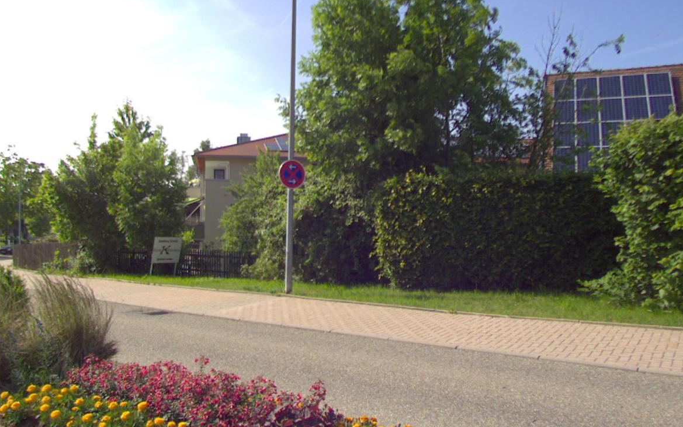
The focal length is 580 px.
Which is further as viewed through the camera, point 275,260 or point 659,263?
point 275,260

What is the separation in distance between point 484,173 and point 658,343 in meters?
6.10

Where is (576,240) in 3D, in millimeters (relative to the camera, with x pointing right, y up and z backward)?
(4313, -496, -11244)

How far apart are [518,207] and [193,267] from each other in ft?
39.6

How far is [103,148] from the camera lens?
21314 mm

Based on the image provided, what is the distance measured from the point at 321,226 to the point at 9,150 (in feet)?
253

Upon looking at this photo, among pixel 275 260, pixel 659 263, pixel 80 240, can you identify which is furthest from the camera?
pixel 80 240

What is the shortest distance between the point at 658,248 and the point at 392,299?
460 centimetres

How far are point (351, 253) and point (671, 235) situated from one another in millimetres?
6466

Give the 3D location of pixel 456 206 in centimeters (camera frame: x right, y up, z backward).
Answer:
(220, 13, -1167)

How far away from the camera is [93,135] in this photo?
19917 millimetres

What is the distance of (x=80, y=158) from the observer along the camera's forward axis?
61.7 ft

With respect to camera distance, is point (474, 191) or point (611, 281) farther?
point (474, 191)

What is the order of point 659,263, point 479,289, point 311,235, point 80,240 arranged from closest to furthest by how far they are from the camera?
point 659,263
point 479,289
point 311,235
point 80,240

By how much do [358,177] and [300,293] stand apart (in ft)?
10.8

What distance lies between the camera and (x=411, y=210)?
1202cm

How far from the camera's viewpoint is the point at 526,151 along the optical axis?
14.2 metres

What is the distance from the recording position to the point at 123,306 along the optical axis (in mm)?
12560

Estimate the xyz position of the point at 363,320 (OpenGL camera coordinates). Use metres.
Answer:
(0.35, -1.73, -9.71)

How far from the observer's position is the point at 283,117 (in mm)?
13169

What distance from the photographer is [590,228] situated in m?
11.2

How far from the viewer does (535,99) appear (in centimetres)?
1634
